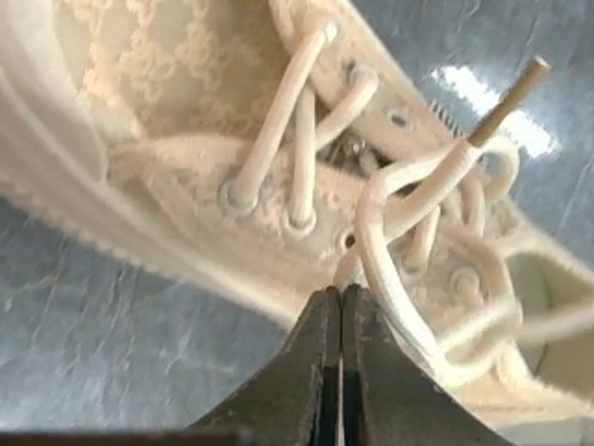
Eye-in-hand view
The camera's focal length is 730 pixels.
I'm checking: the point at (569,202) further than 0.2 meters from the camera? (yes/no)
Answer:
yes
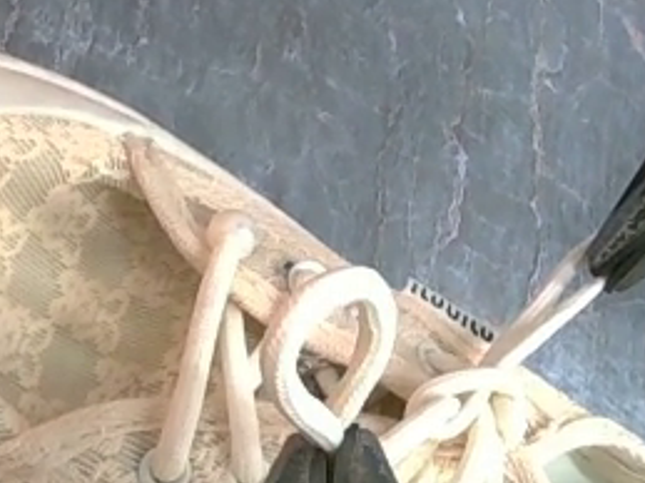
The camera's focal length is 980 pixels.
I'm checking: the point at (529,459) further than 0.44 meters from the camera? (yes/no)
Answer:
no
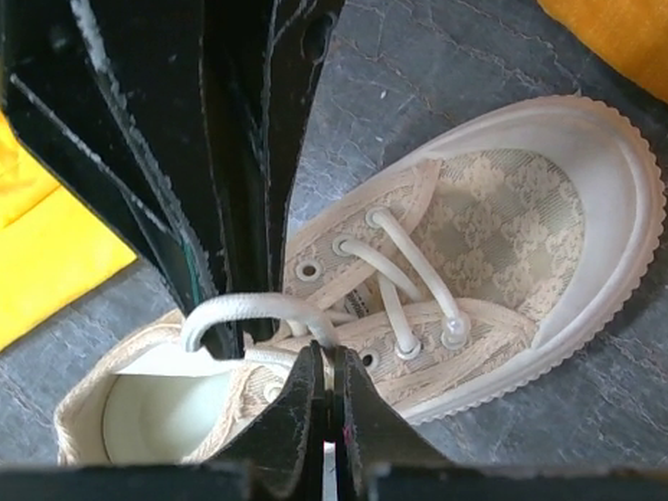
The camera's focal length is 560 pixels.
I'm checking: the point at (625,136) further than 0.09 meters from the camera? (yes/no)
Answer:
yes
